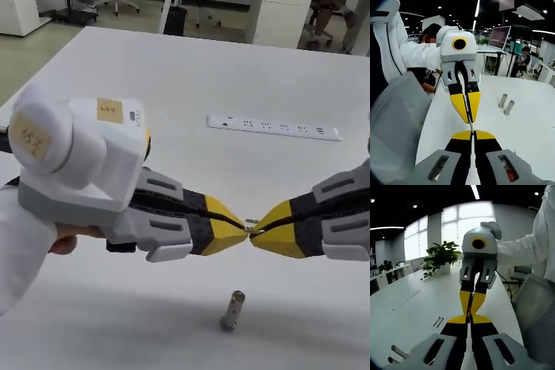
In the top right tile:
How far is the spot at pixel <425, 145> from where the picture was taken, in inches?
7.6in
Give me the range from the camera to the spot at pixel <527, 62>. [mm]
1593mm
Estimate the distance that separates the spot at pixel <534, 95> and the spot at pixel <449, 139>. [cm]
54.5cm
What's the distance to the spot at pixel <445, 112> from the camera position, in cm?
30.1cm
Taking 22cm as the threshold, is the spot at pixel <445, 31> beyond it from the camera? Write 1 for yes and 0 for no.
0
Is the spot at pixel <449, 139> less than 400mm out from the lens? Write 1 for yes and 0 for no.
1
